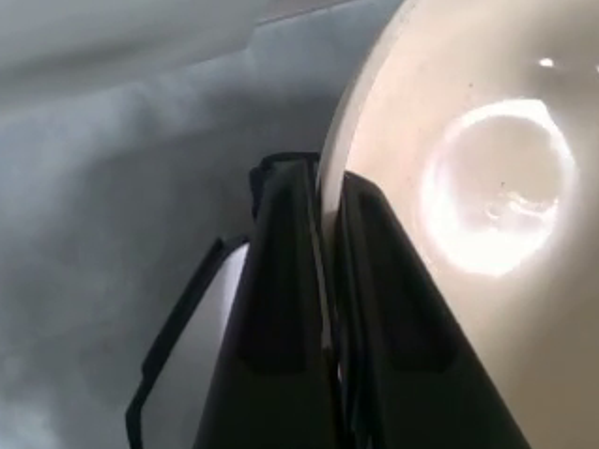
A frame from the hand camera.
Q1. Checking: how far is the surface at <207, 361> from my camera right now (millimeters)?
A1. 461 mm

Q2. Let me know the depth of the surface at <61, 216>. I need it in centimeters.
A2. 65 cm

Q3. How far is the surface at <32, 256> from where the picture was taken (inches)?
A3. 25 in

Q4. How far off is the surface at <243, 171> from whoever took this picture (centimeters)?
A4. 69 cm

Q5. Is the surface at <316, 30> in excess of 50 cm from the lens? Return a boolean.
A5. true

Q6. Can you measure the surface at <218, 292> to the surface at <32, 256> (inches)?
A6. 12 in

